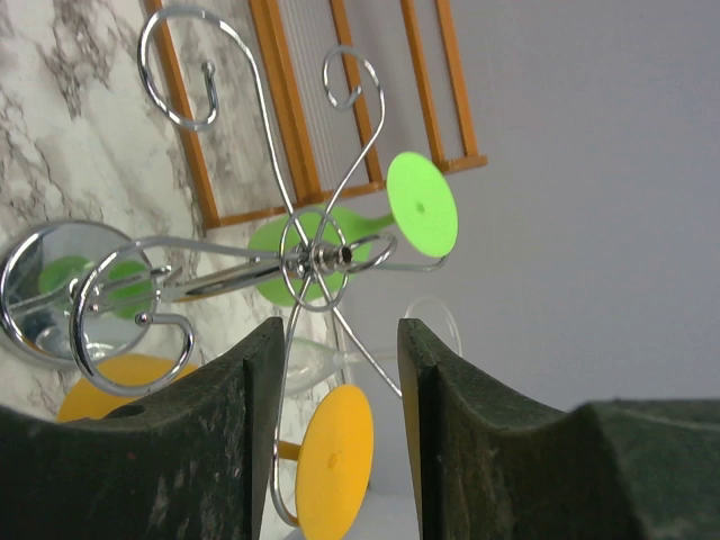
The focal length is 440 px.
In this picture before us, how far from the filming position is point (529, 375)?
584 millimetres

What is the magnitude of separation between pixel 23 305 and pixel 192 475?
1.352 feet

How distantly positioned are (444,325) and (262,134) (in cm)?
38.4

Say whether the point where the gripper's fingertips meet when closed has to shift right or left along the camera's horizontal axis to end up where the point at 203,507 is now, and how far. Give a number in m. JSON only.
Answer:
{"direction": "left", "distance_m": 0.020}

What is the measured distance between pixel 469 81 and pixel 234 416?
58.4 cm

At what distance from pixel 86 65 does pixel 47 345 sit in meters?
0.289

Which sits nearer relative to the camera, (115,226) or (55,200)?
(55,200)

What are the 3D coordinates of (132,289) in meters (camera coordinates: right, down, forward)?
(-0.233, 0.018, 0.445)

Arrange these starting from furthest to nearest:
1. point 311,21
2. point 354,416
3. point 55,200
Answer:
point 311,21 → point 55,200 → point 354,416

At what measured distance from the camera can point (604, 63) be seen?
48.8 centimetres

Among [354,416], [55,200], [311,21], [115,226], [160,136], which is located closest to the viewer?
[354,416]

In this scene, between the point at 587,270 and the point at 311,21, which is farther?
the point at 311,21

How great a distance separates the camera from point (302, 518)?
0.606 ft

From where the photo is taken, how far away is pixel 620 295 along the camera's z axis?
0.509 meters

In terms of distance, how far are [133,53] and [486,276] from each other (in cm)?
50.9

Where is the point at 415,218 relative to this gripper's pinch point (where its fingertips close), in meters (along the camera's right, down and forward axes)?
(0.042, -0.054, 0.147)

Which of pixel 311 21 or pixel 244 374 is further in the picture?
pixel 311 21

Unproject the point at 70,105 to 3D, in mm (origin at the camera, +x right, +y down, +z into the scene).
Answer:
(-294, -168, 440)

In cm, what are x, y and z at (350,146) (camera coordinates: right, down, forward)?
(-1.7, -18.0, 63.8)

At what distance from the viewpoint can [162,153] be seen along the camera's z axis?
51.6cm

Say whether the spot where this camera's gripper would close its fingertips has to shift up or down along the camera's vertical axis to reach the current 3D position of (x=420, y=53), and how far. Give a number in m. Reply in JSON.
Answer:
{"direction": "up", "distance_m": 0.229}

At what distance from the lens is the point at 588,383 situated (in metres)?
0.542

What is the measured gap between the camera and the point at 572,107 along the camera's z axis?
1.684 feet

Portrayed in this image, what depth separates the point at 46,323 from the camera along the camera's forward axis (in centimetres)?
39.1

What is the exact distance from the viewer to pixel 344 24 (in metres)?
0.555

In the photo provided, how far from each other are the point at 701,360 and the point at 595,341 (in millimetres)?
103

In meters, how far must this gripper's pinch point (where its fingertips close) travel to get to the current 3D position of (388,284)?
0.543
